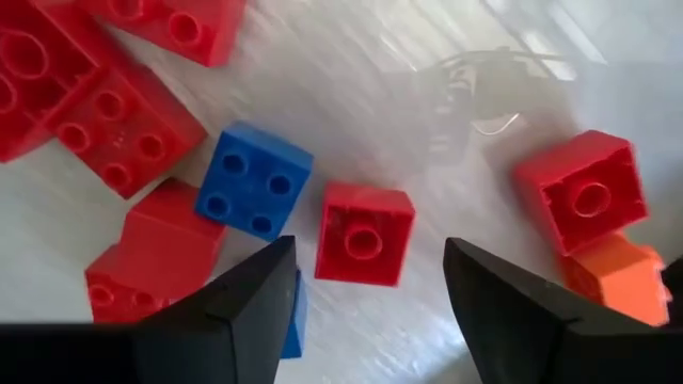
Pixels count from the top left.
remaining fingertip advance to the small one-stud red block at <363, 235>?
0.6 inches more.
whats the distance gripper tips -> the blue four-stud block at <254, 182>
It's 1.8 inches.
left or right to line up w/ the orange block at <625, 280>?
Easy: right.
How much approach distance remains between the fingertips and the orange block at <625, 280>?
Close to 0.4 inches.
